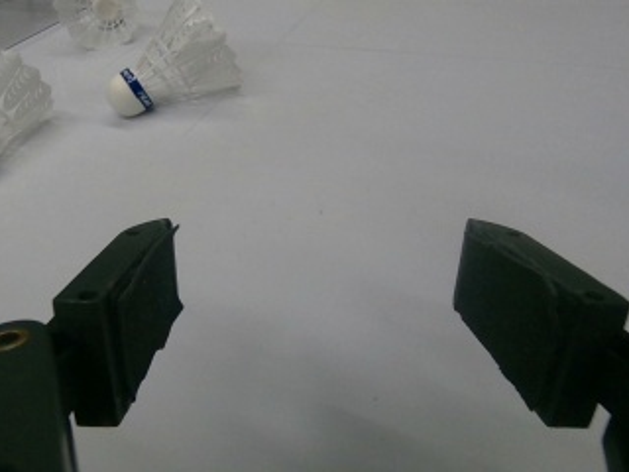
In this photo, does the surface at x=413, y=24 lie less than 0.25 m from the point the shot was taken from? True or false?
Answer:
false
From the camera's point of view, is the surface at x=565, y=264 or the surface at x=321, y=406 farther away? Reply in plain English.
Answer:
Comparing the surface at x=565, y=264 and the surface at x=321, y=406, the more distant object is the surface at x=321, y=406.
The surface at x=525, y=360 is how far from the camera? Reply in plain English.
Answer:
The picture puts the surface at x=525, y=360 at a depth of 0.080 m.
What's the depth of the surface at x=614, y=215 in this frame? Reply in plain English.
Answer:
In this image, the depth of the surface at x=614, y=215 is roughly 0.184 m.
